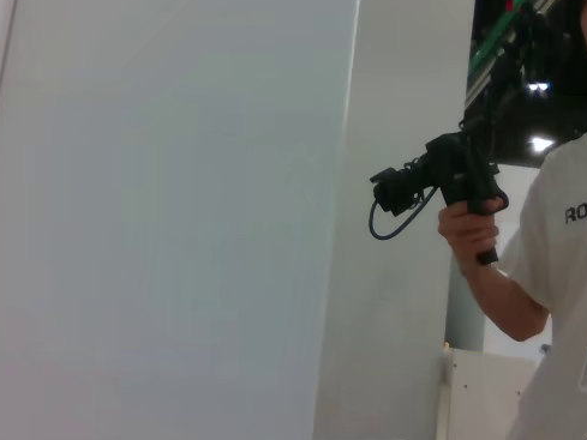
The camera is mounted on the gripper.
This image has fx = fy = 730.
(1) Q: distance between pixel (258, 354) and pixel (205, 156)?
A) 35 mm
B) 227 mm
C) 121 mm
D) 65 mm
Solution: B)
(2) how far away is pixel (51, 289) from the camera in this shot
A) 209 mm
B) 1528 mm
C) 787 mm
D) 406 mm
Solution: C)
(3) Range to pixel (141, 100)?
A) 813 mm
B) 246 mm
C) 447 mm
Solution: A)
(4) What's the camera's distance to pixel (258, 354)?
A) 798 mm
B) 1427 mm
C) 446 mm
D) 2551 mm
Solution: A)
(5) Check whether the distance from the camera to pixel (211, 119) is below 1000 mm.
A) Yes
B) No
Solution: A)
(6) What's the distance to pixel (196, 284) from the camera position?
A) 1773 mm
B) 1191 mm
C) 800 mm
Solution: C)
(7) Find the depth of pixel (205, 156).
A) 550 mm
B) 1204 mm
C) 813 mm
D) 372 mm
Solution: C)
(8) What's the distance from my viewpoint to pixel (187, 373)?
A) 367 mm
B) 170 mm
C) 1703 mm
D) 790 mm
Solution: D)
